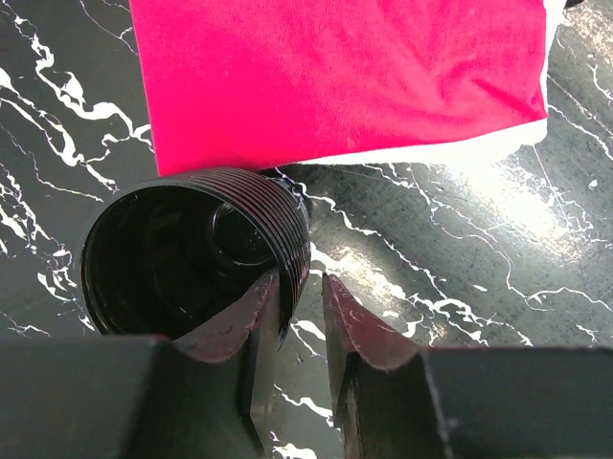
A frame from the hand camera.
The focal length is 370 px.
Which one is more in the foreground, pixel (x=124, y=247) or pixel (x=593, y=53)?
pixel (x=124, y=247)
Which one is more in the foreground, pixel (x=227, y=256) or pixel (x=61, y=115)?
pixel (x=227, y=256)
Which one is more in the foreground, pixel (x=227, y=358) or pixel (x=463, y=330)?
pixel (x=227, y=358)
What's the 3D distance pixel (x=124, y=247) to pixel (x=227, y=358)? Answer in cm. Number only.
14.1
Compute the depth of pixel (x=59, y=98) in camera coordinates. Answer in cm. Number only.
28.4
